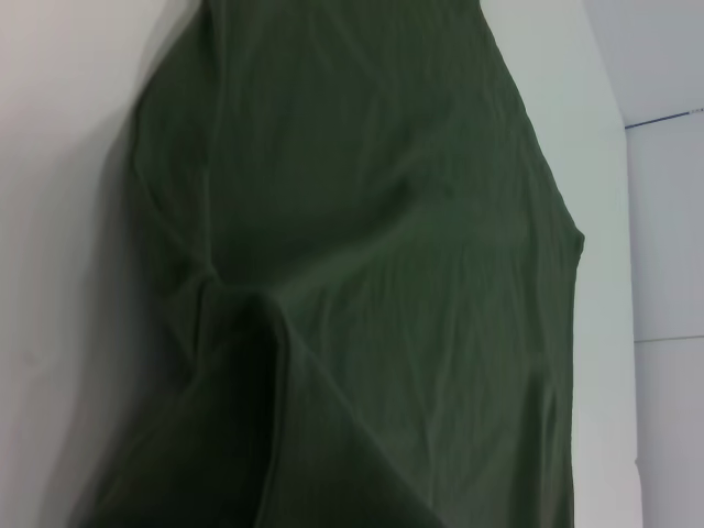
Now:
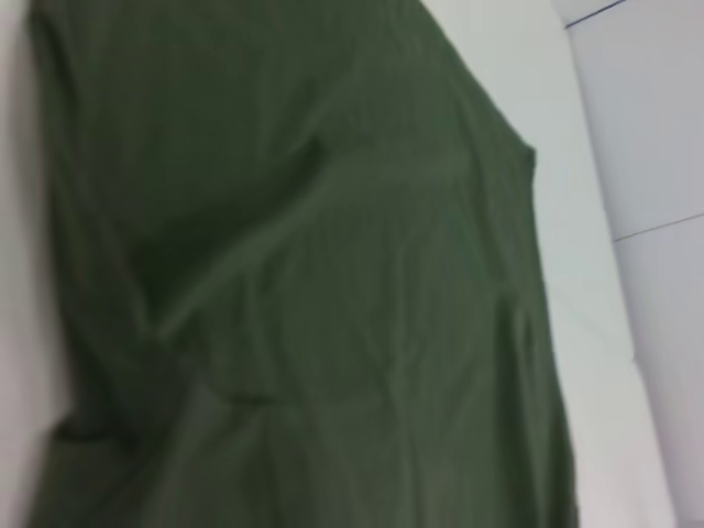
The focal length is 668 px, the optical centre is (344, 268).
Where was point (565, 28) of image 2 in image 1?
[625, 128]
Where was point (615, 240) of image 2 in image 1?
[637, 341]
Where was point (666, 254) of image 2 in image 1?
[686, 365]
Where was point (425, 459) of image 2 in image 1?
[446, 509]
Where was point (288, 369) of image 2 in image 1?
[347, 388]
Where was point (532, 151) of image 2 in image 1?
[581, 237]
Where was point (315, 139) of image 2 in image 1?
[404, 179]
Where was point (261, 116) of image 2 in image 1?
[364, 147]
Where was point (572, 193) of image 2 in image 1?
[608, 286]
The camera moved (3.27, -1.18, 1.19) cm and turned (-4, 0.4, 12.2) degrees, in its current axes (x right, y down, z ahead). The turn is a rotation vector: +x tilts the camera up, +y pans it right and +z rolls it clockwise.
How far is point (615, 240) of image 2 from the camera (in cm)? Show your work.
In image 1: (637, 341)
Lens distortion: small
With the camera's turn undone = (637, 341) rotated by (4, -0.4, -12.2) degrees = (635, 232)
Parallax in x = 635 - 615 = 20 px
Pixels from centre = 635 - 344 = 291 px
Depth = (focal length · move right - pixels from centre · move ahead) / parallax = (668 · 3.27 - 291 · 1.19) / 20 = (2184.36 - 346.29) / 20 = 1838.07 / 20 = 91.9 cm
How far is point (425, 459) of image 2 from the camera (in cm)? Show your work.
In image 1: (446, 509)
Lens distortion: small
With the camera's turn undone = (446, 509) rotated by (4, -0.4, -12.2) degrees = (482, 432)
Parallax in x = 482 - 425 = 57 px
Pixels from centre = 482 - 344 = 138 px
Depth = (focal length · move right - pixels from centre · move ahead) / parallax = (668 · 3.27 - 138 · 1.19) / 57 = (2184.36 - 164.22) / 57 = 2020.14 / 57 = 35.4 cm
